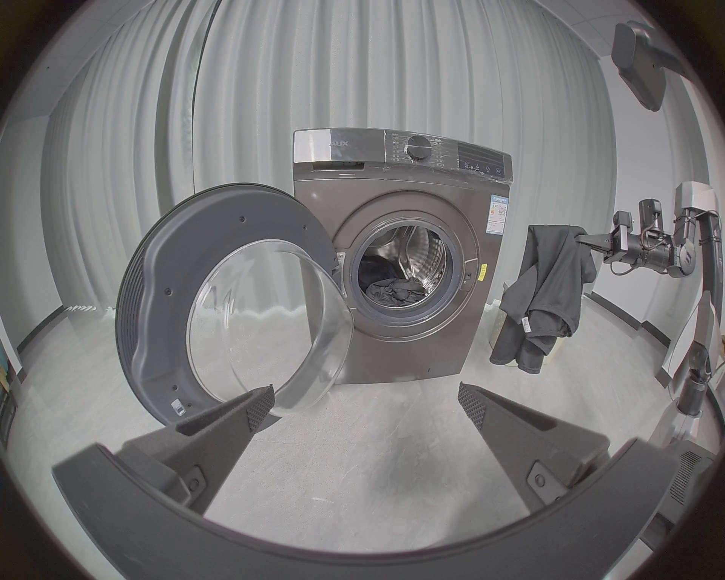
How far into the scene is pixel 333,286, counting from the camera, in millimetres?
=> 366mm
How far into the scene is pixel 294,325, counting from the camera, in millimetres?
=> 378mm
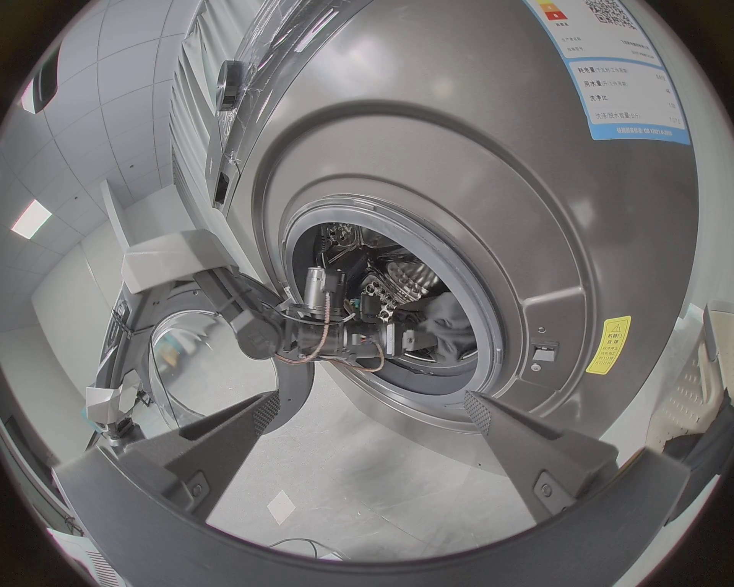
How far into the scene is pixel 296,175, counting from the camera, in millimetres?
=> 171mm
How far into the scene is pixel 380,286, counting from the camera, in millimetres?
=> 609mm
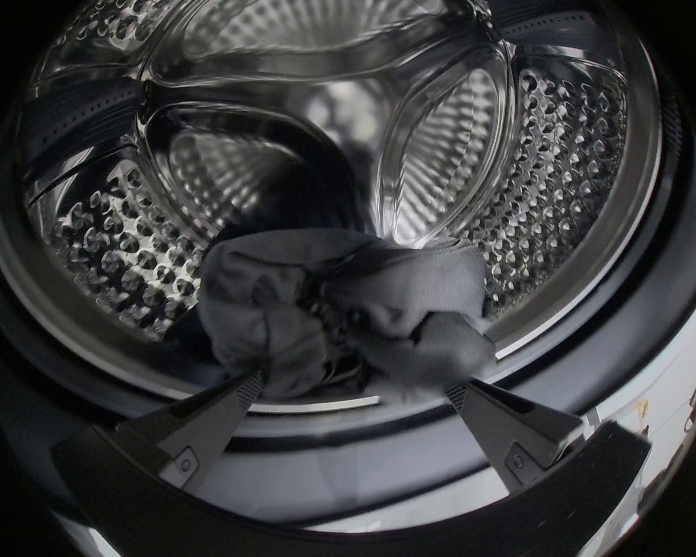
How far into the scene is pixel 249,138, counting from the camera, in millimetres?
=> 158mm
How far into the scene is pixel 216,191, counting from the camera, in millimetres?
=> 197mm
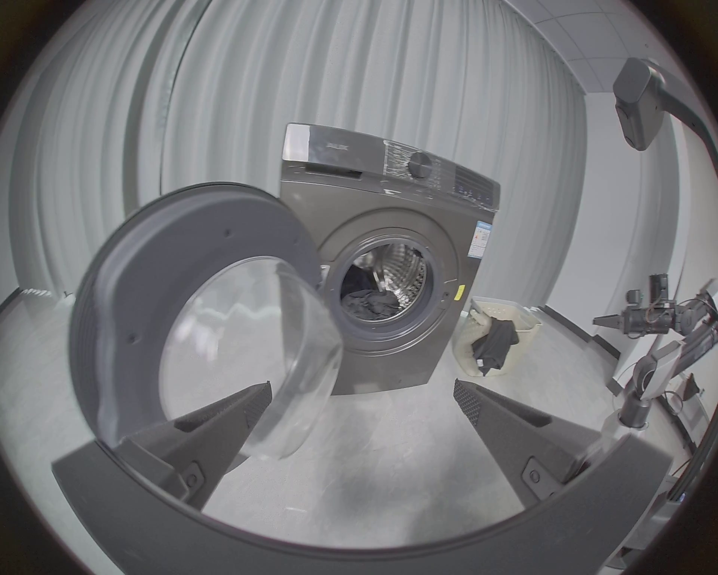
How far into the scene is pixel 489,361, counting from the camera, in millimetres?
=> 722mm
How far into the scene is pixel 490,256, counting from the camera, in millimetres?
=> 1293mm
